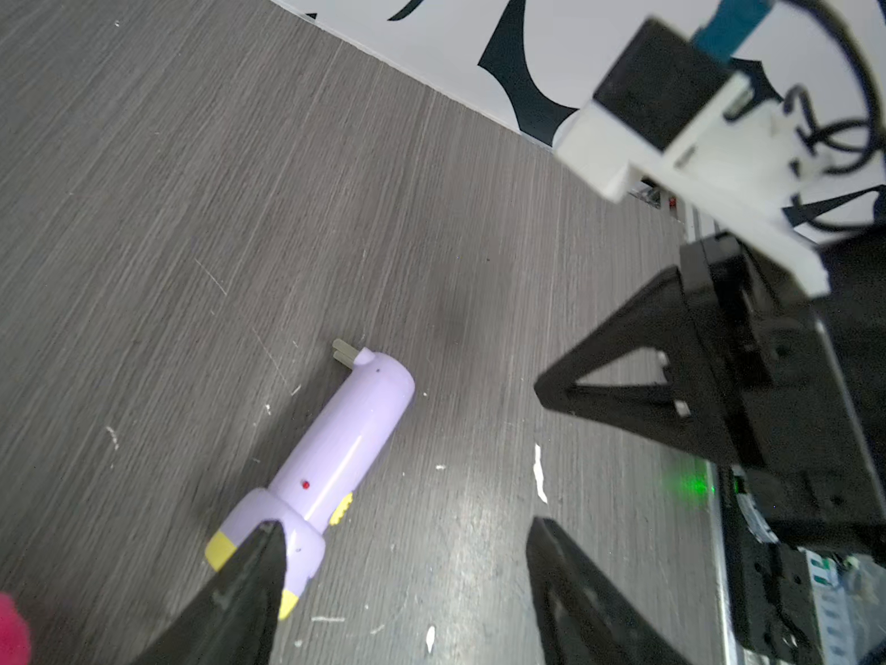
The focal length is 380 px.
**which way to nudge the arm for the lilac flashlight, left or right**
left

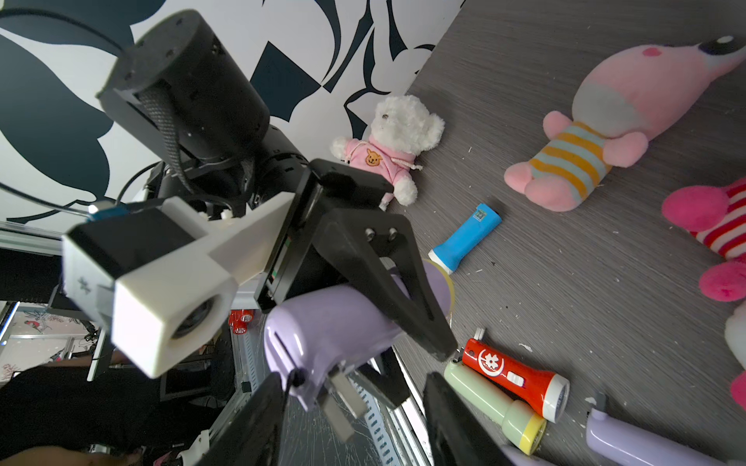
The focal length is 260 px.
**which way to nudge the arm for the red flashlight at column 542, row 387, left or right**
right

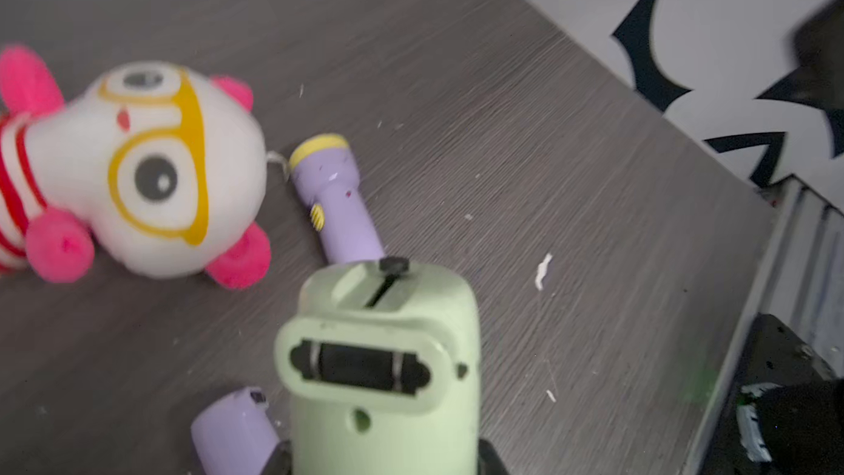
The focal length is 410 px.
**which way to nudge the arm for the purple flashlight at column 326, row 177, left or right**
left

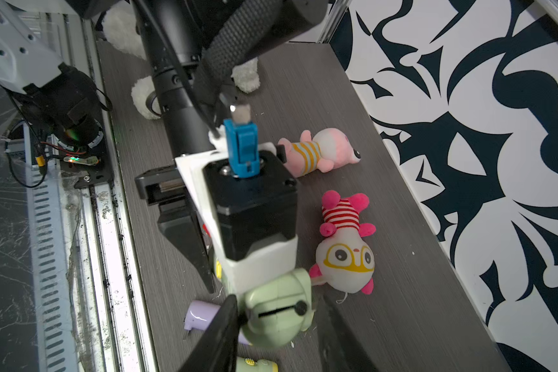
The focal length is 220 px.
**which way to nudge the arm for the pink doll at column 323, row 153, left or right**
right

